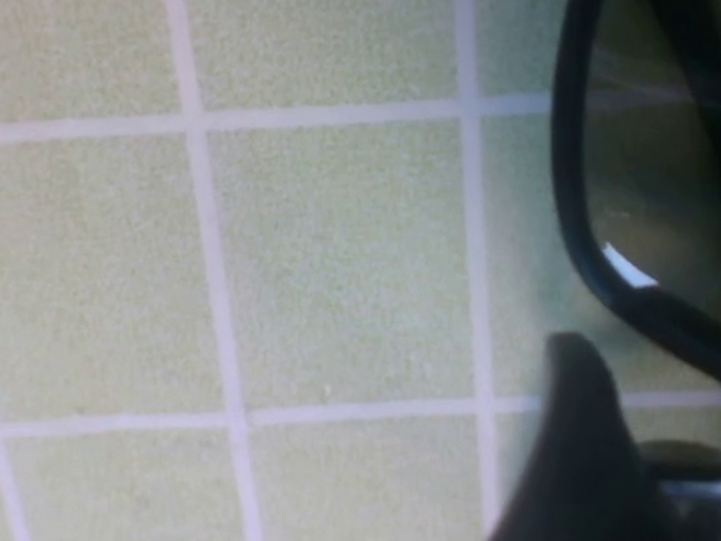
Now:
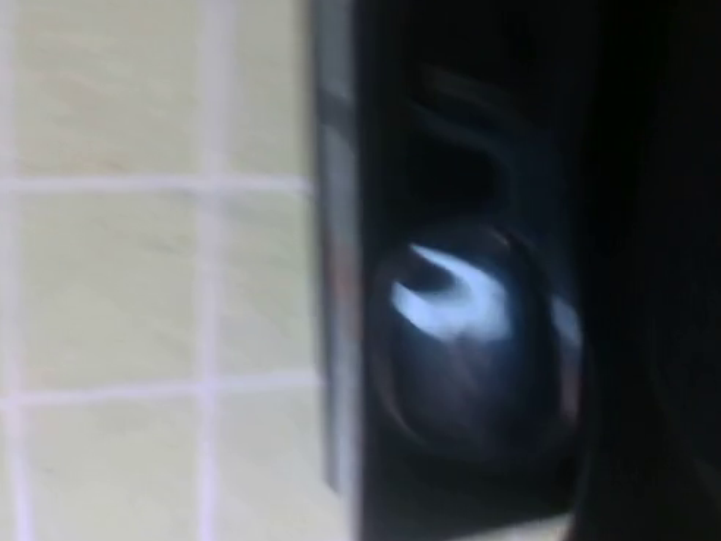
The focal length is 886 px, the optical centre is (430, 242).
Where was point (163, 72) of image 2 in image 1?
out of view
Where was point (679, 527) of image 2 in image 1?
on the gripper
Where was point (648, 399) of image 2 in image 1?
on the gripper
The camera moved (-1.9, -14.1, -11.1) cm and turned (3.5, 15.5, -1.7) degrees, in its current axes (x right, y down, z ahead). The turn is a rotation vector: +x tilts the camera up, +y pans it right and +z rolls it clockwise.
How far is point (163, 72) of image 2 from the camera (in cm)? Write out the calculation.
Same point in image 1: out of view, so can't triangulate
Depth by eye ~ 17.5 cm
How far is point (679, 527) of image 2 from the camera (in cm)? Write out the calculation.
Same point in image 1: it moves with the camera, so can't triangulate
Depth by eye ~ 6.5 cm
